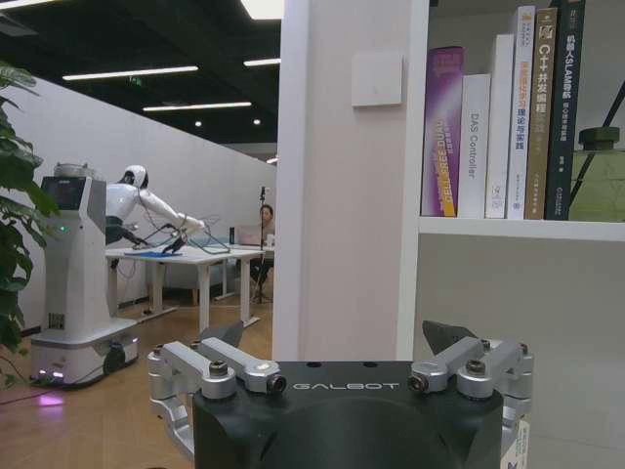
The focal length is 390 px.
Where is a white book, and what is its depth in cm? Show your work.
Pixel: (476, 85)
Edge pixels: (460, 145), (486, 146)
Apparent span = sqrt((486 - 460)**2 + (146 - 145)**2) = 26 px
Actual span ~ 3.0 cm
Distance = focal length * actual span / apparent span = 390 * 3.0 / 26 = 45.0 cm
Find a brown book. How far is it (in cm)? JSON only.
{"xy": [548, 15], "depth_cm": 42.1}
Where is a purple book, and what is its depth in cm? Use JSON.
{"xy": [445, 61], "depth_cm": 45.9}
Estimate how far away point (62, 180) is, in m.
2.28
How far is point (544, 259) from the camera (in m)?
0.59
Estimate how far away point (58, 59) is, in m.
6.49
